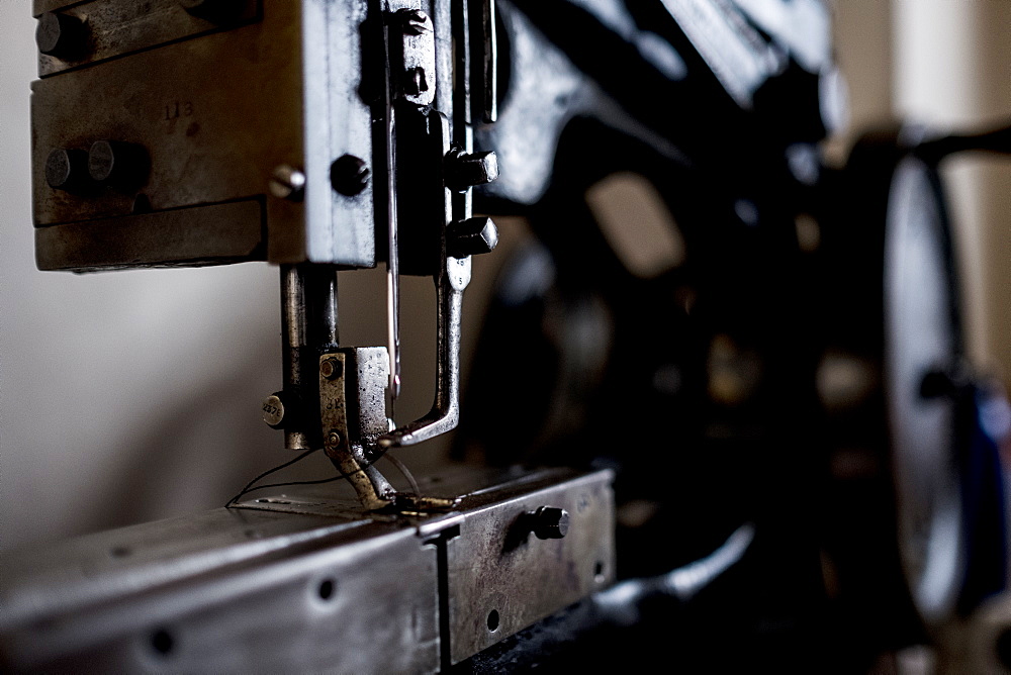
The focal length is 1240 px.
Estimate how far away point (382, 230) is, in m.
0.24
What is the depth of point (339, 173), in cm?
22.5
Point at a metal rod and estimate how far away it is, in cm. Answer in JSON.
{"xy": [392, 236], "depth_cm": 23.6}
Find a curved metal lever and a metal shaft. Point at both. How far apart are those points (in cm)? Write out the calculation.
Curved metal lever: pixel (443, 361), depth ≈ 24.4 cm
Metal shaft: pixel (305, 340), depth ≈ 23.8 cm
Offset across the image ≈ 2.6 cm
Depth offset = 24.4 - 23.8 = 0.6 cm
Straight-line distance = √(offset across the image² + depth offset²) = √(2.6² + 0.6²) = 2.7 cm
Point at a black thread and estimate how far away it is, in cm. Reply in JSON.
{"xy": [317, 482], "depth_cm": 25.9}
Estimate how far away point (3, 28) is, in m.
0.32
